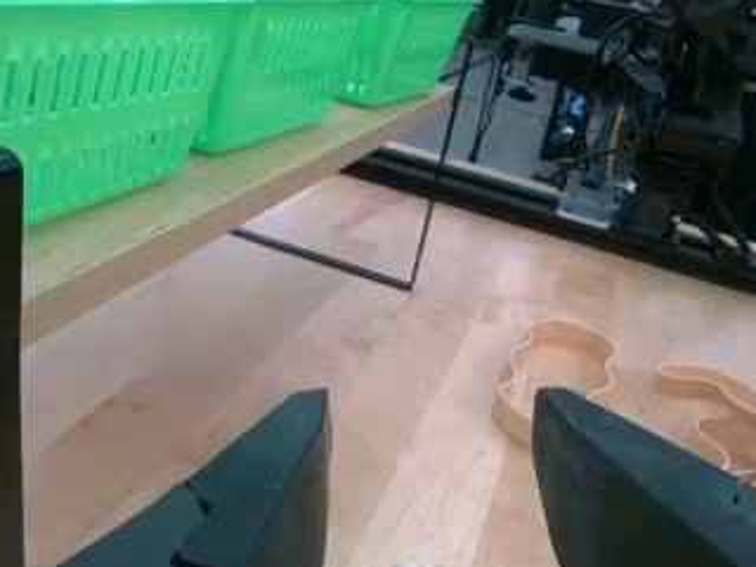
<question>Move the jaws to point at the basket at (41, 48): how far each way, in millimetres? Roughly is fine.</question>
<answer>77 left; 47 up</answer>
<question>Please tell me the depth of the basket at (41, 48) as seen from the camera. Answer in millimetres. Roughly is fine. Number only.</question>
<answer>156</answer>
